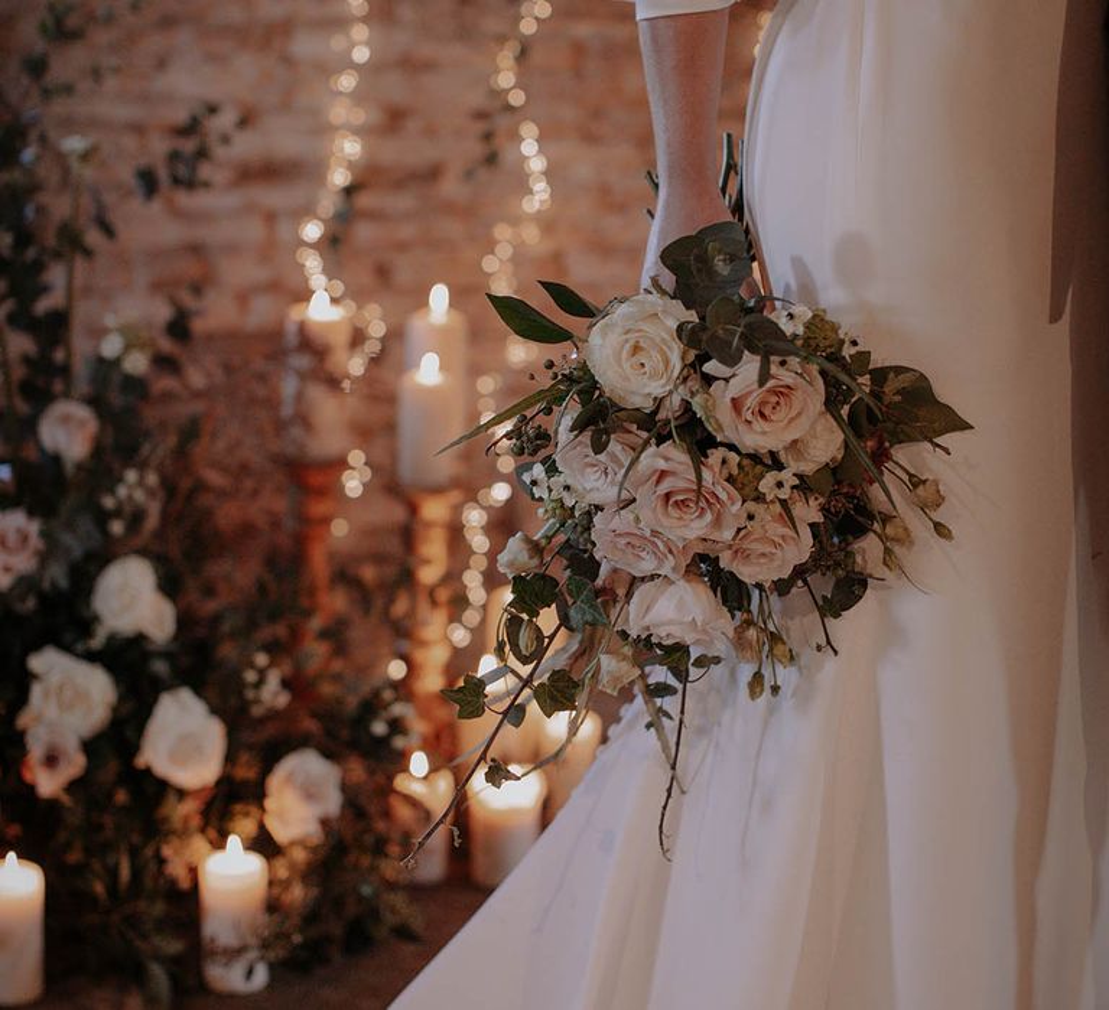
**Question:** How far should the jaws open to grab the white candle seen at (233, 919)?
**Answer:** roughly 7 centimeters

**Question:** Find the true width of the white rose in arrangement seen at (767, 406).
**Answer:** roughly 8 centimeters

**Question:** What distance is the white rose in arrangement seen at (767, 406) from the camera at?
**Answer:** roughly 142 centimeters

**Question:** How far away from the viewer does the white candle seen at (233, 919) sit?
**Answer:** roughly 222 centimeters

**Question:** what is distance of the candle holder seen at (432, 613) to the camera
**Answer:** roughly 281 centimeters

**Question:** The white candle seen at (233, 919) — how long is it?
**Answer:** roughly 17 centimeters

